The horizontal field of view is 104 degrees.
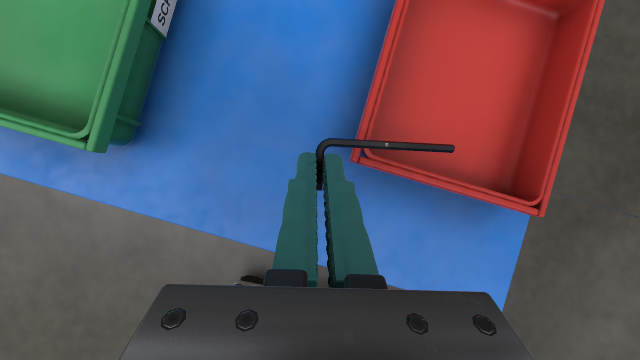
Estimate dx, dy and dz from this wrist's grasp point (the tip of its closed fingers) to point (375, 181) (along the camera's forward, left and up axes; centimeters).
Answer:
(7.7, -5.5, -1.2)

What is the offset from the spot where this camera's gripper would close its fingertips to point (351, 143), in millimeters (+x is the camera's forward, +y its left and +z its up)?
(0, -22, 14)

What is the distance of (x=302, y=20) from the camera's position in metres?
0.242

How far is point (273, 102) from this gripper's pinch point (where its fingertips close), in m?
0.107

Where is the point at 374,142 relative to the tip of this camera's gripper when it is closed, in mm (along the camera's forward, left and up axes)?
(1, -37, 15)

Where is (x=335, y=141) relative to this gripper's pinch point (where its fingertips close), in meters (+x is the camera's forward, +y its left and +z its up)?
(0.000, -0.011, 0.015)

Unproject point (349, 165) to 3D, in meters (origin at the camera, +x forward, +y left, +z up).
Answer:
(0.244, -0.029, 0.014)

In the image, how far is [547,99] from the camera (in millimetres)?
231

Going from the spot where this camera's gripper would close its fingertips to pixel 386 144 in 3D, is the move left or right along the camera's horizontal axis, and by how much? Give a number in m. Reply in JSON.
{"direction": "right", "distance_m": 0.045}

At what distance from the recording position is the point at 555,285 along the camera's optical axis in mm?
1065

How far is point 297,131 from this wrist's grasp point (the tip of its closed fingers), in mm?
85

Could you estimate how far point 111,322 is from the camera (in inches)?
38.62

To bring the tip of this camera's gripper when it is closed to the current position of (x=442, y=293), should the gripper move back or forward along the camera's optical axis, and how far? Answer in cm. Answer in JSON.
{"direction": "back", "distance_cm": 10.6}

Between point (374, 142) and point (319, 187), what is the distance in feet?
0.157

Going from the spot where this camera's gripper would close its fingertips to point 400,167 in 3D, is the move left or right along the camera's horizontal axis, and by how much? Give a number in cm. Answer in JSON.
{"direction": "right", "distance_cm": 6.7}

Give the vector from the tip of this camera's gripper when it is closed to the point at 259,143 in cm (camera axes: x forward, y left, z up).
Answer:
(7.2, 5.8, 2.5)

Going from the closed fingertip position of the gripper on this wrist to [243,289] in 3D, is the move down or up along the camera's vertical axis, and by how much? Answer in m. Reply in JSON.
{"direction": "down", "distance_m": 0.036}

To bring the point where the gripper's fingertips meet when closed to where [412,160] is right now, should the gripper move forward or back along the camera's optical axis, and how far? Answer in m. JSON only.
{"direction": "forward", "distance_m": 0.075}

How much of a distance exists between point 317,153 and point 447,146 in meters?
0.089
